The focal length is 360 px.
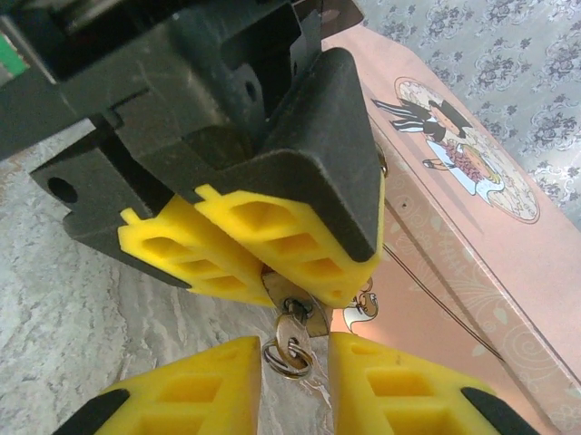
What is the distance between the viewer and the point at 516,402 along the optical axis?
0.13 metres

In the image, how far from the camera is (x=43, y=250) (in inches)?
5.04

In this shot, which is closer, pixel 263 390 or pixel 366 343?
pixel 366 343

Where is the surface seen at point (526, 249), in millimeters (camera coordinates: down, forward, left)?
(15, 164, -109)

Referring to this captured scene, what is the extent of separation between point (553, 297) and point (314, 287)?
128mm

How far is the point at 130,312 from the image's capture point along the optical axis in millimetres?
132

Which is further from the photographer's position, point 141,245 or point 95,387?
point 95,387

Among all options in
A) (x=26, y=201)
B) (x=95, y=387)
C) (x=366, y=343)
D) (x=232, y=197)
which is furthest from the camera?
(x=26, y=201)

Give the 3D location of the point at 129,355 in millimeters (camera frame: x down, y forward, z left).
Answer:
(49, 123, 57)

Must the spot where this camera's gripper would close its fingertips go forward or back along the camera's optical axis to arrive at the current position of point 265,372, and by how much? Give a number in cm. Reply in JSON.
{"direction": "forward", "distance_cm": 5.5}

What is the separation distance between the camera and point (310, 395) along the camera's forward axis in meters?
0.15

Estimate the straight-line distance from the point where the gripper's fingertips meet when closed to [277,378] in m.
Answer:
0.07

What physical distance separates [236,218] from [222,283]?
0.104 ft

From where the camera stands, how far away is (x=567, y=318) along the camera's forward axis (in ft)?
0.48

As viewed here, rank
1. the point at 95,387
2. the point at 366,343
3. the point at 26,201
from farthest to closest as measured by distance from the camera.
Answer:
1. the point at 26,201
2. the point at 95,387
3. the point at 366,343

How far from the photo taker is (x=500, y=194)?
19.2cm

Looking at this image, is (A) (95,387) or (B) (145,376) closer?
(B) (145,376)

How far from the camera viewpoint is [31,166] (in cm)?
14.4

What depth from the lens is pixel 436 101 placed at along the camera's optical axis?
23.3 cm

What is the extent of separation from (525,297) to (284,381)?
0.335 ft

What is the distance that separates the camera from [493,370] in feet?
0.45

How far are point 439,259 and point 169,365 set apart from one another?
0.11m

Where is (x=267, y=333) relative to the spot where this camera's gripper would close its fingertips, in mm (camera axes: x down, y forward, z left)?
(17, 66, 12)

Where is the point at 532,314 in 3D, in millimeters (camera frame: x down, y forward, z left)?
(37, 131, -90)

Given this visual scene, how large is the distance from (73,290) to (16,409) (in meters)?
0.04

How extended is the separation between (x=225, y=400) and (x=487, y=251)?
0.12m

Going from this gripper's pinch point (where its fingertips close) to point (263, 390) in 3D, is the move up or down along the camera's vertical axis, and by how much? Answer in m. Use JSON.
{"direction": "down", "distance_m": 0.034}
